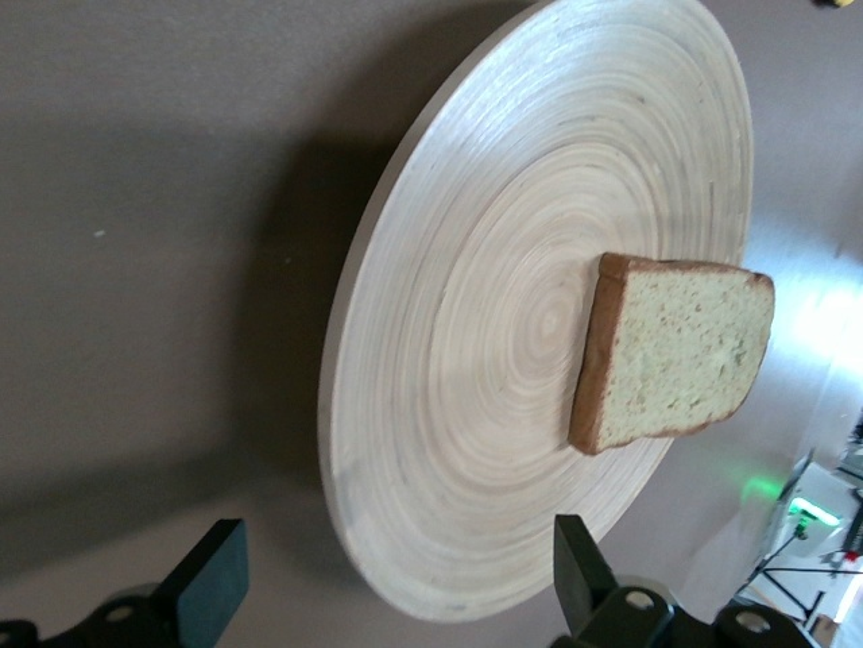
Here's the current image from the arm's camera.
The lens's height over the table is 16 centimetres.
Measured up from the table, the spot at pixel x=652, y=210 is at 2 centimetres.
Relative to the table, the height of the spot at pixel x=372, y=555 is 4 centimetres.
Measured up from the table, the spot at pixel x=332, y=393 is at 4 centimetres.
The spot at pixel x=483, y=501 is 2 centimetres above the table.
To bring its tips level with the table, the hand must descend 6 centimetres.
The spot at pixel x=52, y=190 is 0 centimetres above the table.
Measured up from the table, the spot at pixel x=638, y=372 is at 4 centimetres.
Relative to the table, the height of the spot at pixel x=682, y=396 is 5 centimetres.
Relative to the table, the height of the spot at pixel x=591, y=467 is 3 centimetres.
